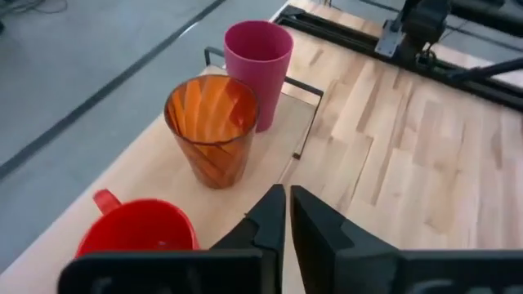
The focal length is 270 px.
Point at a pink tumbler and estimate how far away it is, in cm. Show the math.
Pixel: (258, 41)
Edges: (226, 66), (282, 82)
Apparent size = sqrt((282 - 226)^2 + (82 - 66)^2) = 58 px
Physical size ≈ 6.7 cm
Distance from the camera = focal length * physical size / apparent size = 270 * 6.7 / 58 = 31.2 cm
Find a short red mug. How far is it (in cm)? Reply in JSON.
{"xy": [144, 224], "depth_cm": 24.0}
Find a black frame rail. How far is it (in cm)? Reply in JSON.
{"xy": [209, 50], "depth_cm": 42.4}
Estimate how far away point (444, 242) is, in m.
0.462
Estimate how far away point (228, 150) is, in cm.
25.4
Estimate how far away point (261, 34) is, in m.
0.317
